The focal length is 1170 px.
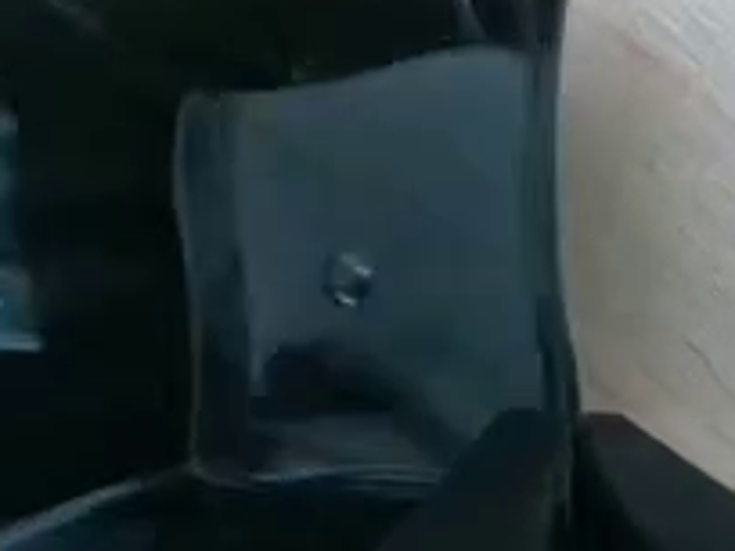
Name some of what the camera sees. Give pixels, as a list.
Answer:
- wavy-edged square black plate [239, 253]

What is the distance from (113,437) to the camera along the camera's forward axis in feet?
0.44

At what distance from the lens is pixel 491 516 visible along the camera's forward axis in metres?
0.08

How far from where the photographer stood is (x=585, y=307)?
0.14 m

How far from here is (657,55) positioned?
0.457 ft
